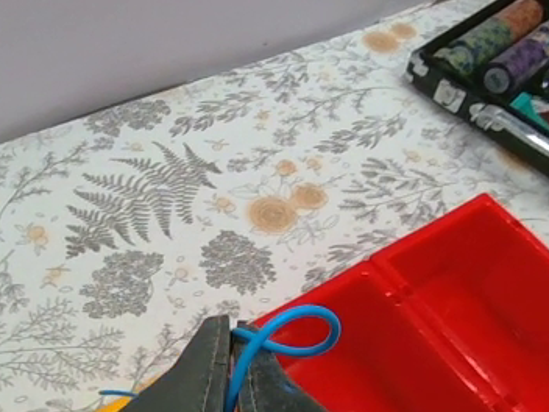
[request] 2000 mm: is the spot at pixel (389, 53) farther than that from the camera? Return JSON.
[reply] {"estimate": false}
[request] How far from the spot at pixel (389, 53) is the spot at pixel (526, 56), in mm? Return JSON.
[reply] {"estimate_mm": 140}
[request] Is the spot at pixel (44, 294) in excess of 600 mm from the lens? Return JSON.
[reply] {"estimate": false}
[request] How far is the spot at pixel (354, 158) from the spot at pixel (102, 139), in mm? Return JSON.
[reply] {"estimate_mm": 233}
[request] Let me know the depth of the spot at pixel (521, 22). [mm] Return JSON.
[reply] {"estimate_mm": 694}
[request] At what distance from the camera does the spot at pixel (526, 56) appear, in mm? Return JSON.
[reply] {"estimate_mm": 648}
[request] Is the spot at pixel (354, 158) farther from the camera than the spot at pixel (240, 317), or is it the other way around? Return JSON.
[reply] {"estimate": "spot at pixel (354, 158)"}
[request] Along the viewing direction, how far away is the spot at pixel (102, 139), in mm? Return JSON.
[reply] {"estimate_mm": 553}
